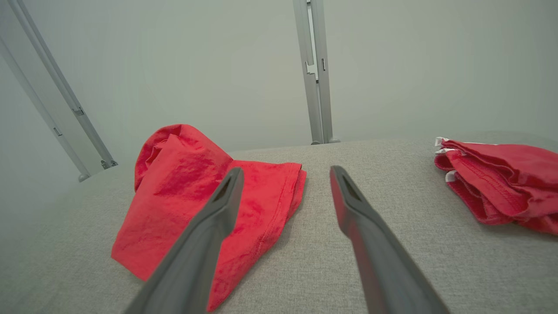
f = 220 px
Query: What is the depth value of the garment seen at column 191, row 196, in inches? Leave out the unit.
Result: 10.5
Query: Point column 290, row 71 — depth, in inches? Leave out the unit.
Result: 26.3
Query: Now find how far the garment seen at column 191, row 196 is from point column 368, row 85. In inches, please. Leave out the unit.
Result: 23.6
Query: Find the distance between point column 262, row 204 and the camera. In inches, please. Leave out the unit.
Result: 10.4
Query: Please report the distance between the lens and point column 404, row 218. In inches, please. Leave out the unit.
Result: 9.4
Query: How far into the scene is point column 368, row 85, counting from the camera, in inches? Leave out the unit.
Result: 25.5
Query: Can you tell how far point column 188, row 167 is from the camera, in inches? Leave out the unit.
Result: 10.8
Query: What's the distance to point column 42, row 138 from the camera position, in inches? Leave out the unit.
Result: 30.0
